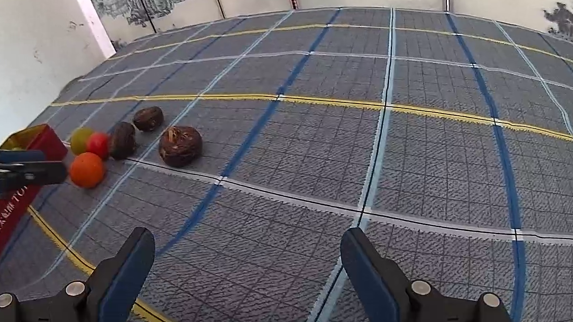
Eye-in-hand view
When the green fruit near (82, 133) and the dark brown fruit near (180, 144) are compared by distance to the camera, the closer is the dark brown fruit.
The dark brown fruit near (180, 144) measures 3.7 centimeters across.
The distance of the green fruit near (82, 133) from the dark brown fruit near (180, 144) is about 15.2 centimeters.
